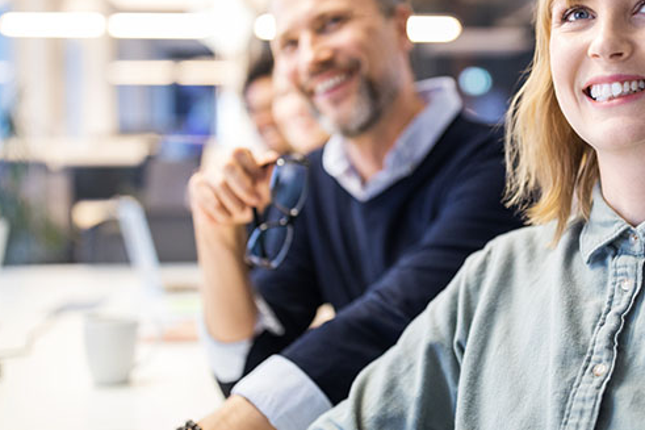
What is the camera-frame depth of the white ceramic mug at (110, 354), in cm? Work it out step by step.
Edges: (109, 315), (109, 386)
True size parallel to the image plane: about 13.1 cm
Size in pixels = 386 - 315 = 71 px
Focal length: about 940 px
Depth = focal length * true size / size in pixels = 940 * 13.1 / 71 = 173.4 cm
